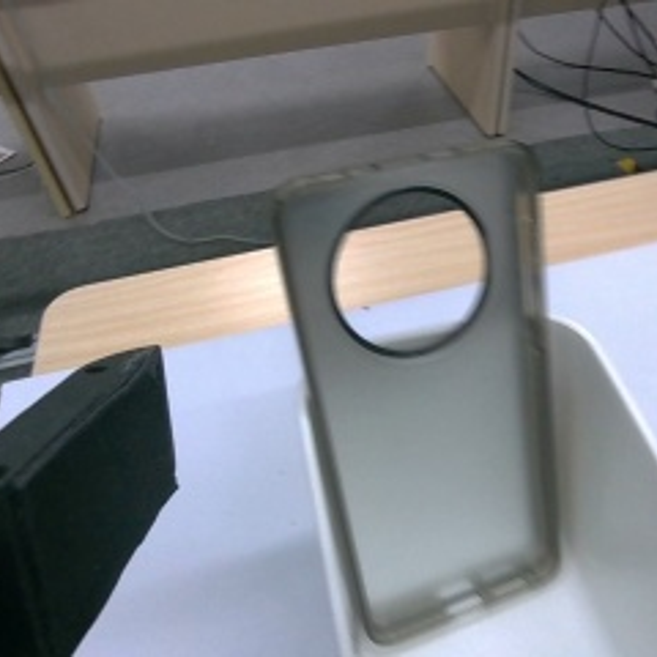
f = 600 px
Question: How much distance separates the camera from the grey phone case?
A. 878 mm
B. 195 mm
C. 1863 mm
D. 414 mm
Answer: B

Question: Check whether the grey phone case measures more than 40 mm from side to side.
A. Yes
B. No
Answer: A

